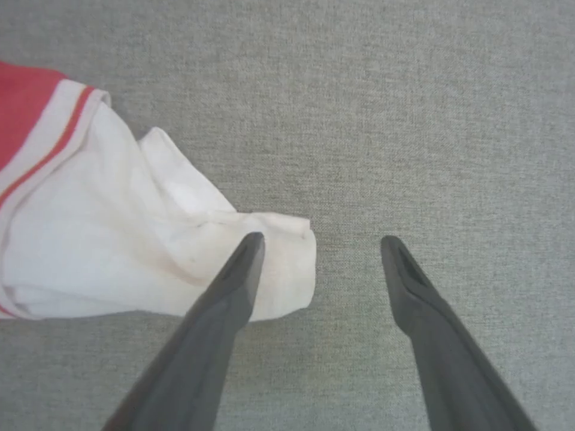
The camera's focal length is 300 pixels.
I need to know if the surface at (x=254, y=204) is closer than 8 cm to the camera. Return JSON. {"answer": false}
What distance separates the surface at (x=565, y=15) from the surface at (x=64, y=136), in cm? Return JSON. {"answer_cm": 24.7}
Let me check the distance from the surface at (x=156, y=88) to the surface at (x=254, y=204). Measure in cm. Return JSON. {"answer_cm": 6.4}
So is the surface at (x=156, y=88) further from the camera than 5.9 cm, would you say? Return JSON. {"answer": true}
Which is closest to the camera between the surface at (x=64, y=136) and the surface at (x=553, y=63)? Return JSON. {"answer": "surface at (x=64, y=136)"}
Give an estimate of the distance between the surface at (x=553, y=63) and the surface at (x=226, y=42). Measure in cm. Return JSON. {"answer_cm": 16.6}
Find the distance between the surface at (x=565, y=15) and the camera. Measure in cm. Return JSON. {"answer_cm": 14.2}
